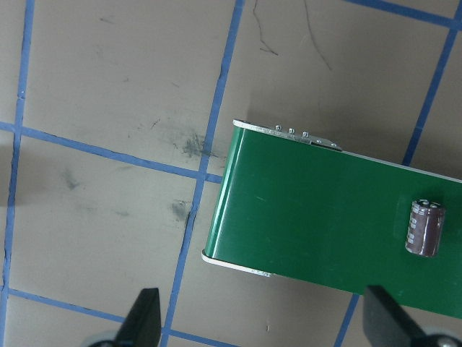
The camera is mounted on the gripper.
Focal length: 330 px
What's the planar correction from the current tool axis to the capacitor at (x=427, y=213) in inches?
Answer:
Move the gripper 7 in to the right and 0 in up.
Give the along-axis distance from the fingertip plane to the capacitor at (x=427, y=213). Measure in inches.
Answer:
7 in or so.
